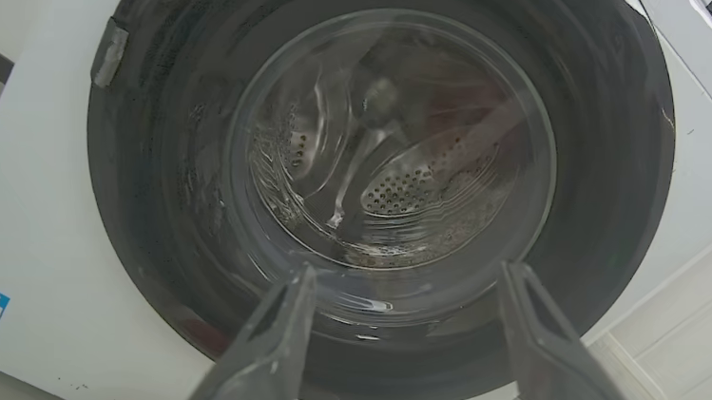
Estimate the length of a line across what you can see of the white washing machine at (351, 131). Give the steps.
Real span: about 63.1 cm
Edges: (47, 7), (681, 267)
Span in the image = sqrt((681 - 47)^2 + (267 - 7)^2) = 685 px
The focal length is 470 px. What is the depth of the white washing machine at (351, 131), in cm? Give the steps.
Depth = focal length * real span / span in the image = 470 * 63.1 / 685 = 43.3 cm
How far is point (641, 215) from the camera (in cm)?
42.5
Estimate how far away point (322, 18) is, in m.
0.368
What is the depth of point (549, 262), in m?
0.472
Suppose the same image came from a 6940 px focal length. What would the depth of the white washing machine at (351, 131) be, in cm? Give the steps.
Depth = focal length * real span / span in the image = 6940 * 63.1 / 685 = 639.3 cm
